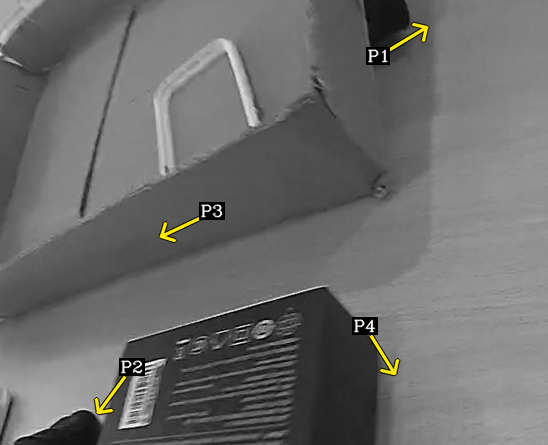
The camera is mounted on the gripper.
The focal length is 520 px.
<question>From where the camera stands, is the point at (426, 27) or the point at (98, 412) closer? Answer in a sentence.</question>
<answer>Weighing the point at (426, 27) against the point at (98, 412) for camera distance, the nearer is the point at (98, 412).</answer>
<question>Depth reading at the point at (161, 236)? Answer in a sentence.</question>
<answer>Seen from the camera, the point at (161, 236) lies at a depth of 29.4 centimetres.</answer>
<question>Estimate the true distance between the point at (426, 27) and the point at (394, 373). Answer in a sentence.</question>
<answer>Measured in 3D, the distance from the point at (426, 27) to the point at (394, 373) is 27.0 centimetres.</answer>
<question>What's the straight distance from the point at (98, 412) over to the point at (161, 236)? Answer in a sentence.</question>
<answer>Measured point to point, the point at (98, 412) and the point at (161, 236) are 11.3 centimetres apart.</answer>
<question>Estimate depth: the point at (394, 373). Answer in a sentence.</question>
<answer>The depth of the point at (394, 373) is 19.4 centimetres.</answer>
